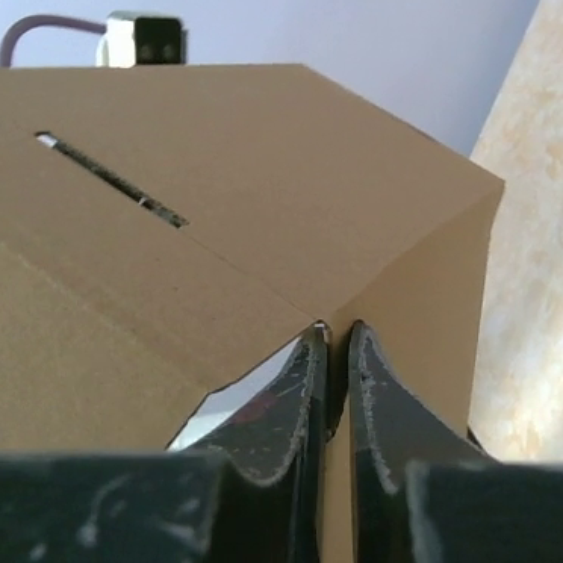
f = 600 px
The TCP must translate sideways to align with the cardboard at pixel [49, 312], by 58 mm left.
